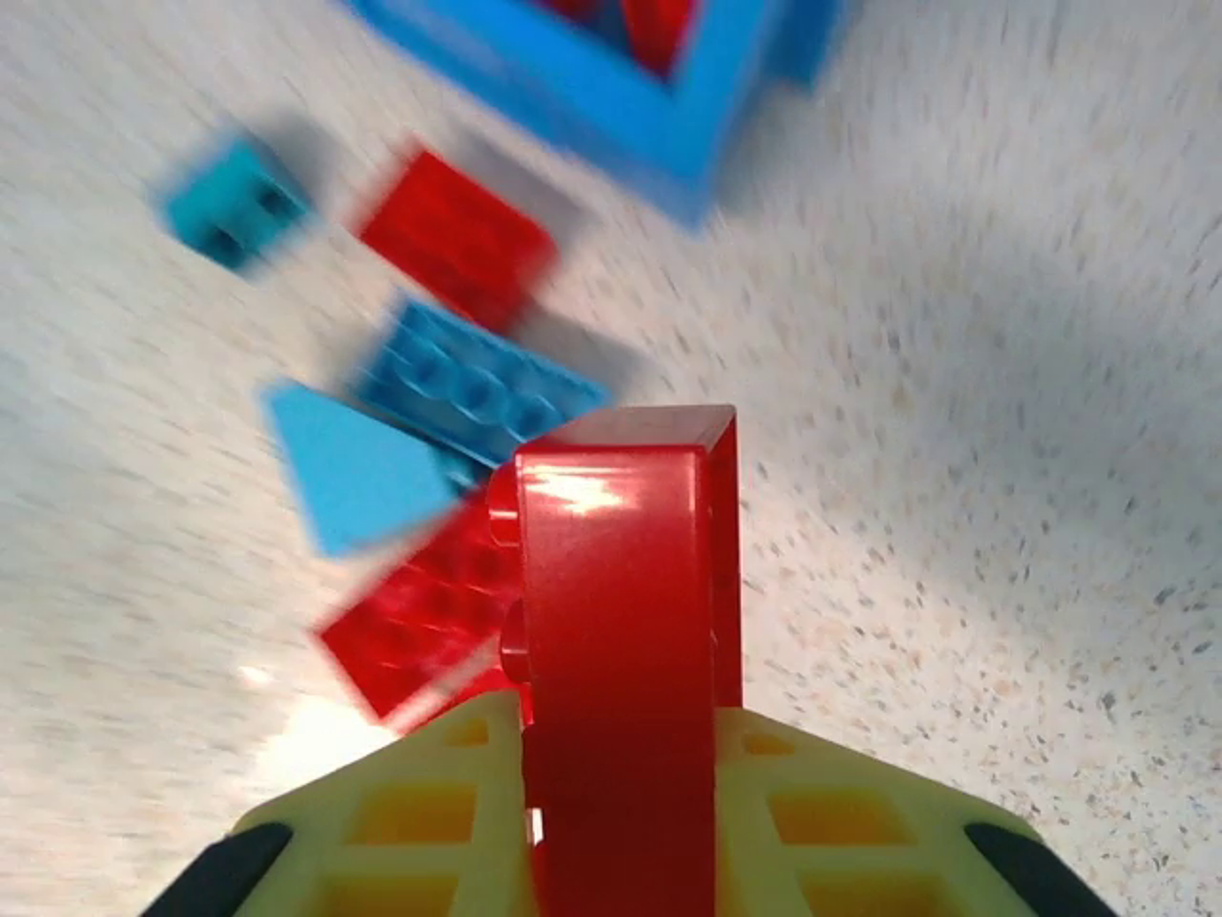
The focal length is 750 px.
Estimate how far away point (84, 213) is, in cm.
23.9
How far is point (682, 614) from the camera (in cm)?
7.2
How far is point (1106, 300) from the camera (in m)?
0.205
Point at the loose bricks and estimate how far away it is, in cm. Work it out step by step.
Location: (459, 384)
Edges: (454, 450), (505, 341)
Span in the image = √((505 − 454)² + (450 − 341)²) = 120 px
Actual span ≈ 3.2 cm
Depth = focal length × actual span / span in the image = 750 × 3.2 / 120 = 20.0 cm
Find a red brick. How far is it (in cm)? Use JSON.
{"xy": [621, 650], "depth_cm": 7.4}
